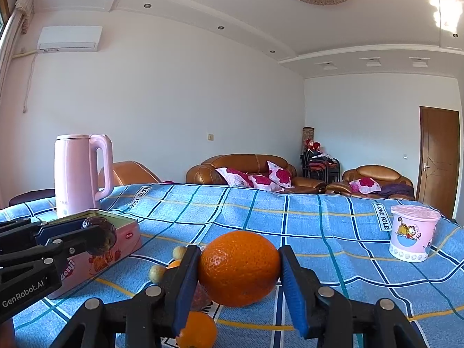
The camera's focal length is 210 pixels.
the pink kettle is the destination; in depth from the camera, the orange @ x=239, y=263 goes farther
The pink kettle lies, in relation to the orange @ x=239, y=263, on the left side of it in the image.
In this shot, the vertical image direction of the pink kettle with respect to the orange @ x=239, y=263 is up.
